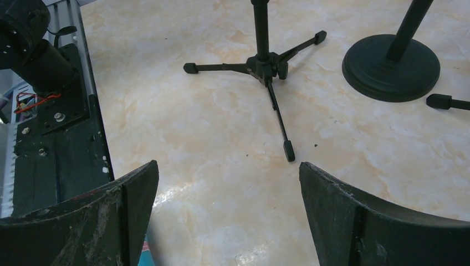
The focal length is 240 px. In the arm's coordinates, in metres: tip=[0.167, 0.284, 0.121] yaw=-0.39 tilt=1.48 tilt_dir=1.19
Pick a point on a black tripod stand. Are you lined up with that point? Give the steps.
Black tripod stand: at (265, 66)
Going straight down, the gripper lands at: (245, 218)
Error right in the image ≈ 0.034 m
Error up in the image ≈ 0.167 m
Image right, in the arm's axes = (cos(yaw), sin(yaw)) = (cos(-0.39), sin(-0.39)) = (0.925, -0.380)
Image up, in the arm's axes = (-sin(yaw), cos(yaw)) = (0.380, 0.925)
Move = error right × image right + error up × image up = 0.034 × (0.925, -0.380) + 0.167 × (0.380, 0.925) = (0.095, 0.142) m
Target = tip + move = (0.167, 0.284) + (0.095, 0.142) = (0.262, 0.426) m
Length of the move = √(0.095² + 0.142²) = 0.171 m
Lined up (within 0.02 m)? 0.171 ≥ 0.02, so no
